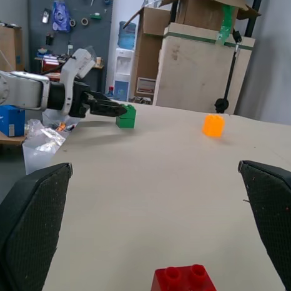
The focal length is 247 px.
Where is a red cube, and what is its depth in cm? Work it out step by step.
Pixel: (186, 282)
Endpoints: (152, 281), (211, 281)
Size in pixels = 211 - 152 = 59 px
Actual size ≈ 3.4 cm
Distance = focal length * actual size / size in pixels = 247 * 3.4 / 59 = 14.2 cm
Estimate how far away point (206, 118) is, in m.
0.543
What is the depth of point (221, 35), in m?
1.178
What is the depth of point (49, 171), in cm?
8.5
